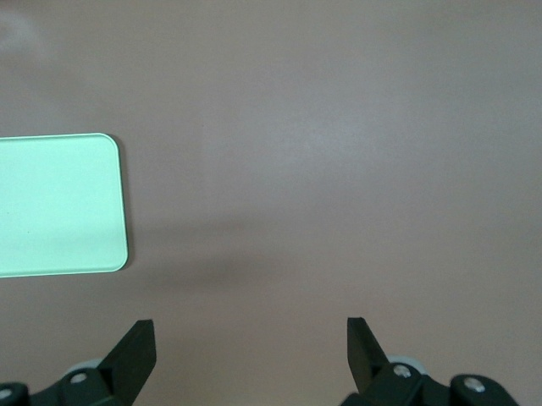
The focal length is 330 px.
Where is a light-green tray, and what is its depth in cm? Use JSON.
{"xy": [63, 226], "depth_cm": 62.7}
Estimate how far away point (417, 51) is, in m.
0.609
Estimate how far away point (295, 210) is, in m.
0.634
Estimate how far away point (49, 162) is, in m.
0.616
